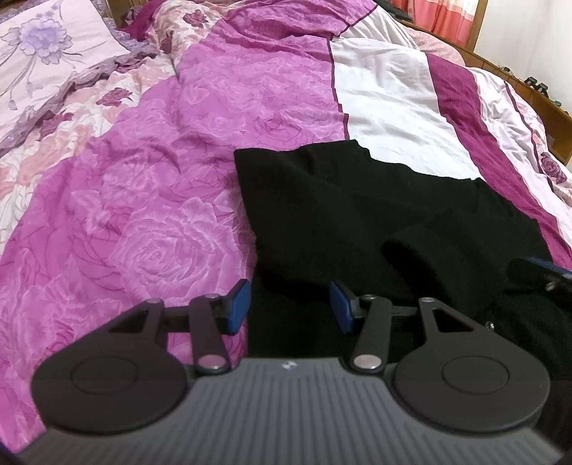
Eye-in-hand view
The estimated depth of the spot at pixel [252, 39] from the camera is 707 mm.
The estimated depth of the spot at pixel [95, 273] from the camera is 171 mm.
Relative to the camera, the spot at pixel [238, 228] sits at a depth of 235 mm.
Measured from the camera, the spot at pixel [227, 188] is 272 mm away.
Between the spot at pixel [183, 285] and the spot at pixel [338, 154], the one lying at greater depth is the spot at pixel [338, 154].
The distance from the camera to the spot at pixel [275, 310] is 177 mm.
